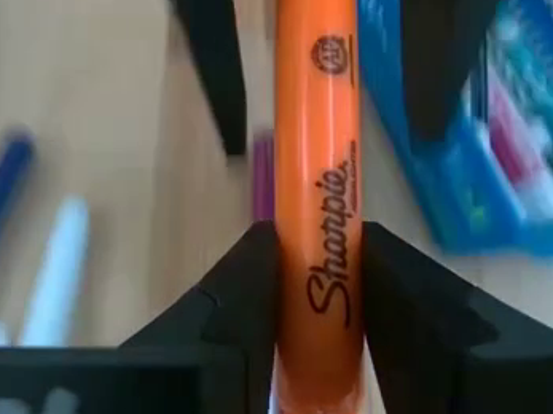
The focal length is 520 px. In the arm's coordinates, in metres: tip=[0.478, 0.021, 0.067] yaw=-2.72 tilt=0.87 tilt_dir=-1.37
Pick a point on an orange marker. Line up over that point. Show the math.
Orange marker: pixel (317, 148)
Spot straight below the gripper: (319, 239)
Error right in the picture ≈ -0.006 m
Error up in the picture ≈ 0.010 m
Picture right, in the arm's axes = (cos(yaw), sin(yaw)) = (cos(-2.72), sin(-2.72)) = (-0.912, -0.409)
Picture up, in the arm's axes = (-sin(yaw), cos(yaw)) = (0.409, -0.912)
Move = error right × picture right + error up × picture up = -0.006 × (-0.912, -0.409) + 0.010 × (0.409, -0.912) = (0.010, -0.007) m
New position = tip + move = (0.478, 0.021) + (0.010, -0.007) = (0.488, 0.014) m
Distance to move = √(0.010² + (-0.007)²) = 0.012 m
Already lined up (within 0.02 m)? 0.012 < 0.02, so yes
